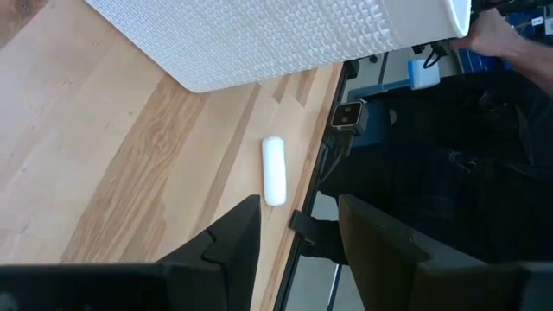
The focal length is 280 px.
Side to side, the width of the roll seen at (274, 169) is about 2.8 cm.
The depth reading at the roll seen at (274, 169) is 32.4 cm.
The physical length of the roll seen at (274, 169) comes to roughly 8.1 cm.
